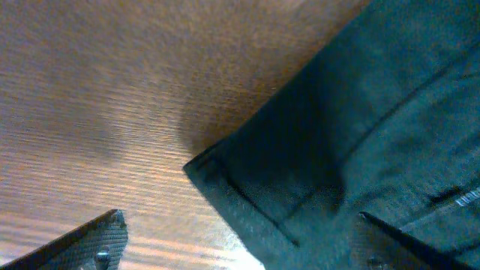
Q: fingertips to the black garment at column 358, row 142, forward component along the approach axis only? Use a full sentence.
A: Along where the gripper points, the separation between its tips and the black garment at column 358, row 142 is 1.3in.
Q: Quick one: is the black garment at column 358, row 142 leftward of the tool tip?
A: No.
